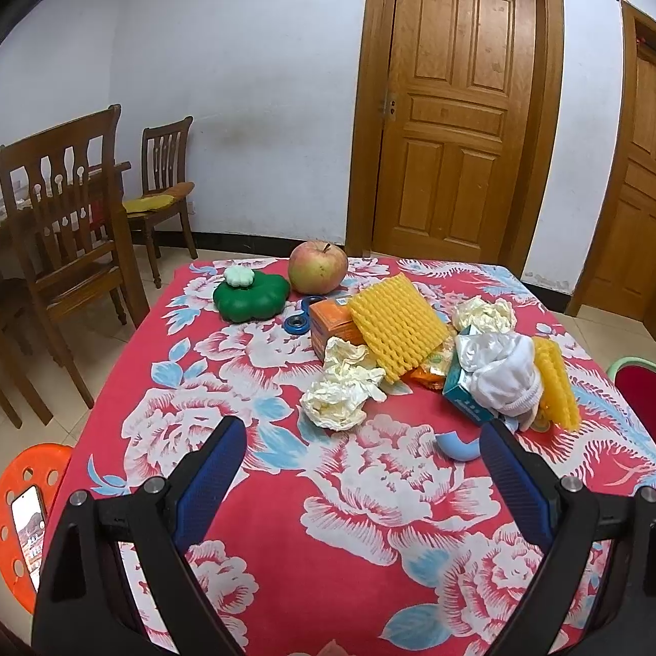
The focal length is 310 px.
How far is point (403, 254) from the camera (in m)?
1.881
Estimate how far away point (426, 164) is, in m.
1.541
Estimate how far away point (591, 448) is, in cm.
21.3
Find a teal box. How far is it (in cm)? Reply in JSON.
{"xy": [456, 383], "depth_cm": 22.4}
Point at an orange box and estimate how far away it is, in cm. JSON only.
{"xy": [330, 317], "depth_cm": 26.1}
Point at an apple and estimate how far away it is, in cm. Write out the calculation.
Pixel: (319, 265)
Edges: (288, 267), (347, 267)
Span in pixels = 347 - 288 = 59 px
Real span ~ 7.1 cm
Depth = focal length * real span / span in pixels = 310 * 7.1 / 59 = 37.3 cm
